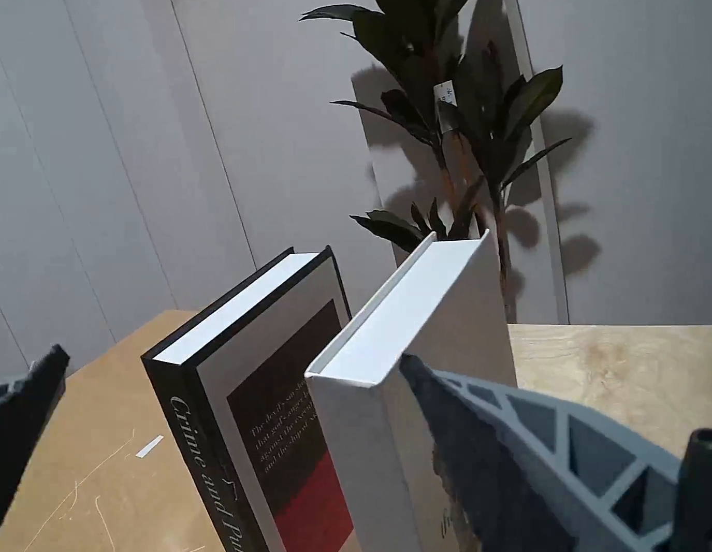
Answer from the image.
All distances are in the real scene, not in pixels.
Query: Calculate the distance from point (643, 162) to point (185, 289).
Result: 1929mm.
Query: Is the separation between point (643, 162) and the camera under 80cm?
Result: Nope.
